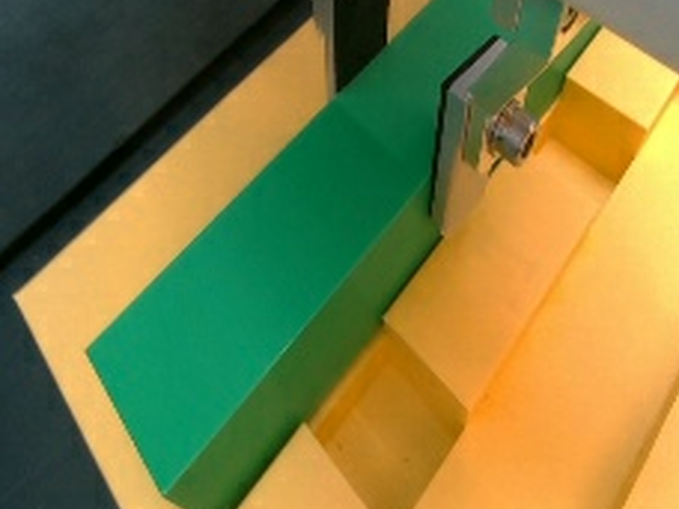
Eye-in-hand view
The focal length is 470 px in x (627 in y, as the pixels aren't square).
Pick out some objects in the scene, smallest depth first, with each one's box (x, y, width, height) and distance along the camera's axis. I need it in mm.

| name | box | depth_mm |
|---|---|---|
| yellow wooden board | [387, 140, 224, 271] | 144 |
| yellow wooden board | [548, 30, 131, 152] | 173 |

